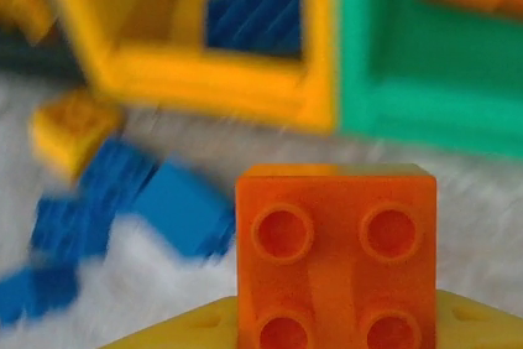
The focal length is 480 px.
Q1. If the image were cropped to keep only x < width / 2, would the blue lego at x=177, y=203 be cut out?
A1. No.

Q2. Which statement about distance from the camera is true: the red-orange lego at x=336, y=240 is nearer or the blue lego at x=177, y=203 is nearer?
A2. The red-orange lego is nearer.

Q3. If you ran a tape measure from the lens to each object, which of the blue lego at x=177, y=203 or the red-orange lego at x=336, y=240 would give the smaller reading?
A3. The red-orange lego.

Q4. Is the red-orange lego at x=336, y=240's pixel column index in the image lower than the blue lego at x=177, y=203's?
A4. No.

